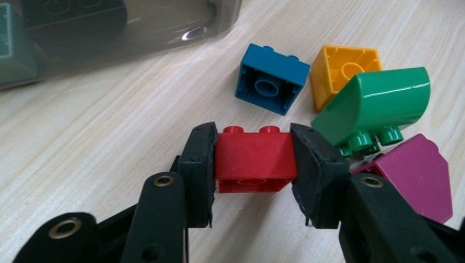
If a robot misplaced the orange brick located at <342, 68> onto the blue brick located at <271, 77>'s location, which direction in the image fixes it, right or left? right
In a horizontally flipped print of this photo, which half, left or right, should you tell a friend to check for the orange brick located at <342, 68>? left
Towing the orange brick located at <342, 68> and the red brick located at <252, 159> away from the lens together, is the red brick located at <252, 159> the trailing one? yes
